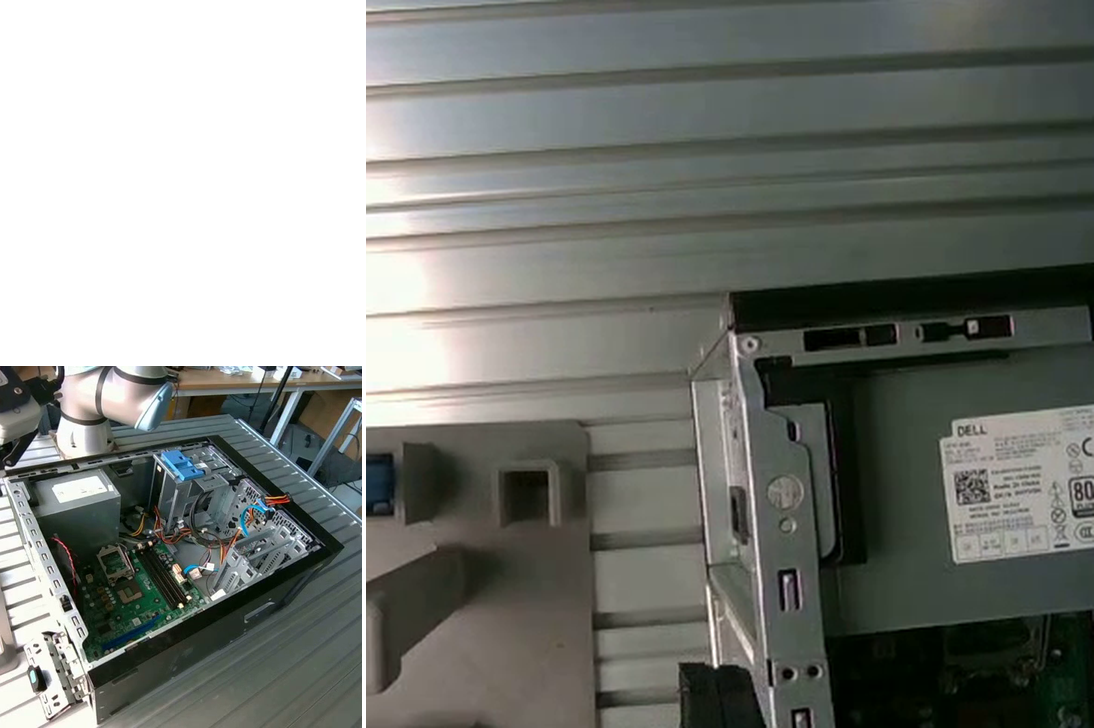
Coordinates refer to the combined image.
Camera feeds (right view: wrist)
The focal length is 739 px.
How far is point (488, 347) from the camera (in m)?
0.376
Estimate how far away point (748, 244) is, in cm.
38.0
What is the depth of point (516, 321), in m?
0.377
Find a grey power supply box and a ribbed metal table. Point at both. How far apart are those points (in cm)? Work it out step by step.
Grey power supply box: pixel (1033, 505), depth ≈ 22.0 cm
Ribbed metal table: pixel (625, 152), depth ≈ 38.0 cm
Gap across the image ≈ 21.0 cm
Depth gap = 38.0 − 22.0 = 16.0 cm
Distance = √(gap across the image² + depth gap²) = √(21.0² + 16.0²) = 26.4 cm
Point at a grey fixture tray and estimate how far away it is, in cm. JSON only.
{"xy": [533, 617], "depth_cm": 36.7}
